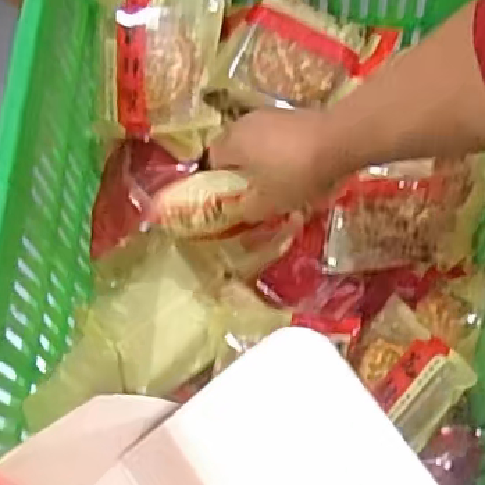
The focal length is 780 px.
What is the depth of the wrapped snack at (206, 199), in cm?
56.7
